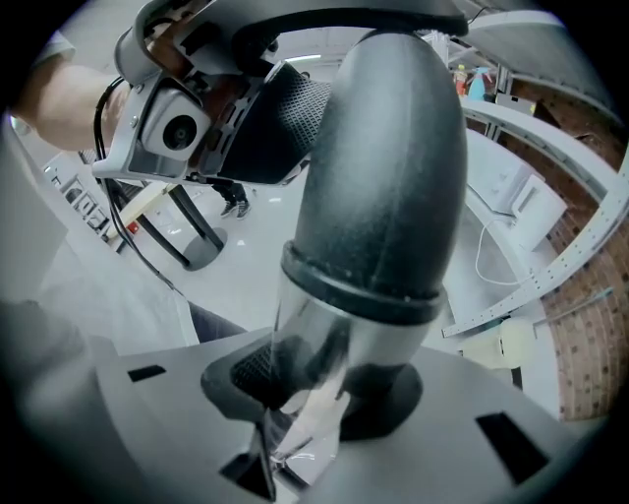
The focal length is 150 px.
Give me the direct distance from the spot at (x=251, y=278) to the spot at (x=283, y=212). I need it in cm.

78.4 centimetres.

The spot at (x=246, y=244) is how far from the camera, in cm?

130.8 centimetres.

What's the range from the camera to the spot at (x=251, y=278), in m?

1.100 metres.

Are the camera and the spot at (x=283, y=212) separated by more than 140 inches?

No.

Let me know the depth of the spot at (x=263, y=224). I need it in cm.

143.6 centimetres.

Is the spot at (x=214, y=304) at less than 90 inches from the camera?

Yes.

